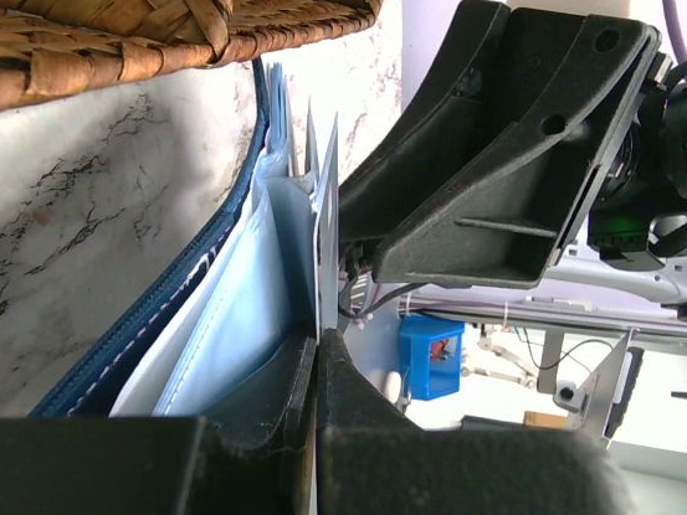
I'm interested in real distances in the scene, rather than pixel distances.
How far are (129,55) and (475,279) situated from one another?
0.473 ft

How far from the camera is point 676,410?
2540 mm

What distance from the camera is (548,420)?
262.7 centimetres

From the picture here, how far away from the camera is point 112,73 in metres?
0.075

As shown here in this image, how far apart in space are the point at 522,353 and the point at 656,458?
182.8cm

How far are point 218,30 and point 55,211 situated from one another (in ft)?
0.301

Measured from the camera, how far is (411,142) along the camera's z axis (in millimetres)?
195

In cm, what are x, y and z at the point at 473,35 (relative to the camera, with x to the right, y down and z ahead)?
(5.3, -9.1, 20.3)

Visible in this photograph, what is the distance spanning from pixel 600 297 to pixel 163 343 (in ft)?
2.700

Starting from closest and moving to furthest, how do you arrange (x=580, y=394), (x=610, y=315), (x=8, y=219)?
(x=8, y=219), (x=610, y=315), (x=580, y=394)

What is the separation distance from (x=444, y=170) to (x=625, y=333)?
690mm

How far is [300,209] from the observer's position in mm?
113

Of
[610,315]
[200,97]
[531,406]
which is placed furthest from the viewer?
[531,406]

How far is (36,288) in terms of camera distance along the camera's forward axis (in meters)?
0.150

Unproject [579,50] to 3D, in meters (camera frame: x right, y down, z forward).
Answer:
(0.083, -0.072, 0.173)

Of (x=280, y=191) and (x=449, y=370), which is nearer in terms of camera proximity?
(x=280, y=191)

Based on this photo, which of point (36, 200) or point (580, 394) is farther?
point (580, 394)

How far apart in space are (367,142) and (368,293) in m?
0.174

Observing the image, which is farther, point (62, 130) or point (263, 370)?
point (62, 130)

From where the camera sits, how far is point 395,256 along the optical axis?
0.162m

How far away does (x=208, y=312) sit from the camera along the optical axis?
87 mm

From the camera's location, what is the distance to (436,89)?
20.3 cm

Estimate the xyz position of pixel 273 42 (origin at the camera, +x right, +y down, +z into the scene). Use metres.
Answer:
(-0.018, -0.056, 0.129)
